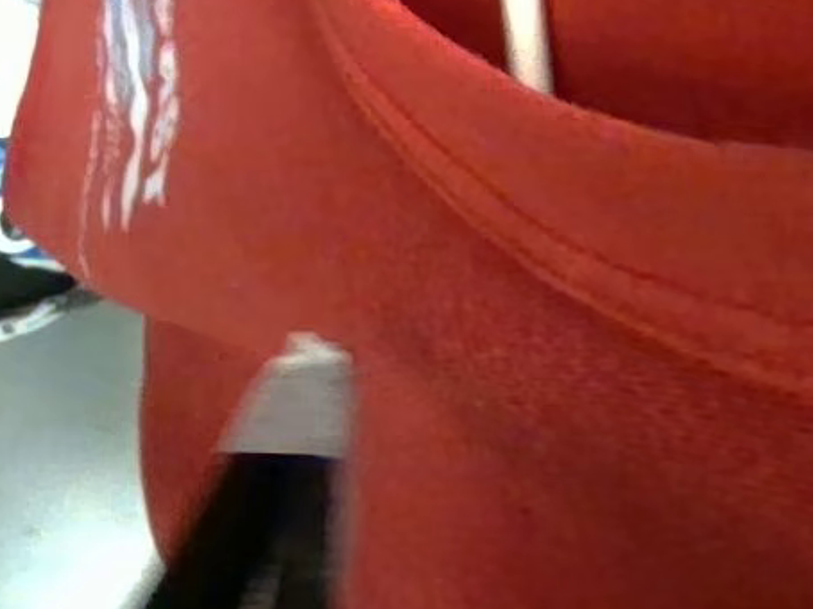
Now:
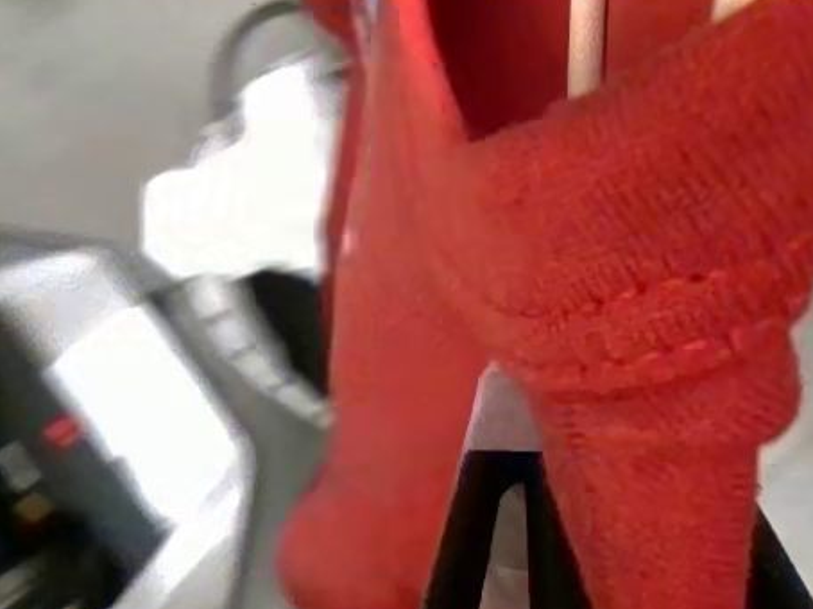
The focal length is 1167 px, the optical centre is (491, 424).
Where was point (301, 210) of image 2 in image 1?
out of view
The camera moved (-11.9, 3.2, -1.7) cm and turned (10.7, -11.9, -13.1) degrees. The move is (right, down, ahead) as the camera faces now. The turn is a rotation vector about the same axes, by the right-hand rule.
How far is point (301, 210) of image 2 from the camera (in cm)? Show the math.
Same point in image 1: out of view, so can't triangulate
Depth by eye ≈ 100.7 cm
